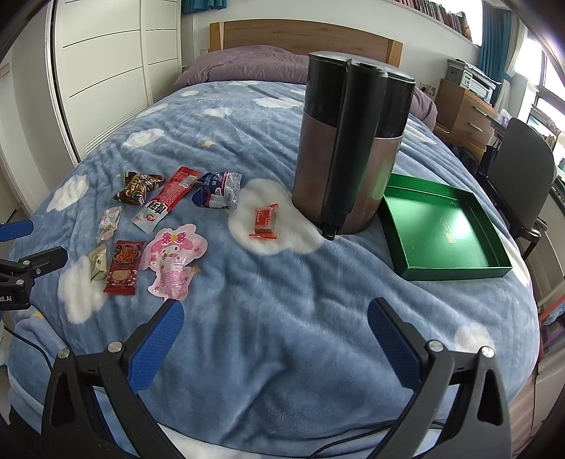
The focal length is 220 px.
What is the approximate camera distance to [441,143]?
0.657 meters

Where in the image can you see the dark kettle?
[339,159]

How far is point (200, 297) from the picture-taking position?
23.7 cm

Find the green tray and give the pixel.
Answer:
(494, 234)

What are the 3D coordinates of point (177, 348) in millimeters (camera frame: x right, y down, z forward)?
(-106, 120, 195)

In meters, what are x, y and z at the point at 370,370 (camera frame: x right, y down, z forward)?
(0.097, 0.137, 0.177)

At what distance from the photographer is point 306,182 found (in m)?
0.292

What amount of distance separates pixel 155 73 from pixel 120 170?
52.39 inches

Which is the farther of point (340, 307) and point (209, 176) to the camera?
point (209, 176)

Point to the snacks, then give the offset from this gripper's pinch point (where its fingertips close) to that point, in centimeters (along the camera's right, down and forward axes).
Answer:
(152, 215), offset (-19.9, -7.1, 18.1)

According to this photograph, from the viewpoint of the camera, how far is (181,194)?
335 millimetres

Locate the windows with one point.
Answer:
[540,88]

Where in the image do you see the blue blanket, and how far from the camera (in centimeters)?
[283,317], 21.9 centimeters

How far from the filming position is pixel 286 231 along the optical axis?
0.298 meters

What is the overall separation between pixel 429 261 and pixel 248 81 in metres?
1.208

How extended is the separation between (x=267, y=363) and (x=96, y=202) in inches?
17.32

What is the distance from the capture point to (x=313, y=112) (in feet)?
0.707

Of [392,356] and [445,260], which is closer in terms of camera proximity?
[392,356]

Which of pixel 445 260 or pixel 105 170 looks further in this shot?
pixel 105 170

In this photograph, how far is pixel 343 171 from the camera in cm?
17.8

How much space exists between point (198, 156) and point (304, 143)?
24.8 centimetres

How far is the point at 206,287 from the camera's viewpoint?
0.246 m

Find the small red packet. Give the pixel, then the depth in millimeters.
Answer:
(264,220), 300 millimeters
